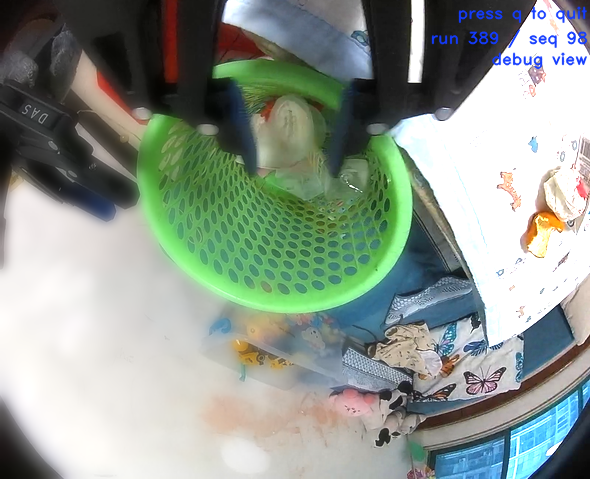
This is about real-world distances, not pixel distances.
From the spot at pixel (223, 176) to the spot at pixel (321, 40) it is 27 centimetres.
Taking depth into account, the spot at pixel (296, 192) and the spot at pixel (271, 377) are 74 centimetres apart.
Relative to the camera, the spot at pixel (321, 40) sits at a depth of 11 centimetres.
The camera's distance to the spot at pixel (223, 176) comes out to 34 centimetres.
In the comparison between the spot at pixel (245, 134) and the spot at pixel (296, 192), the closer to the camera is the spot at pixel (245, 134).
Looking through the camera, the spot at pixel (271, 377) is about 75 centimetres away.
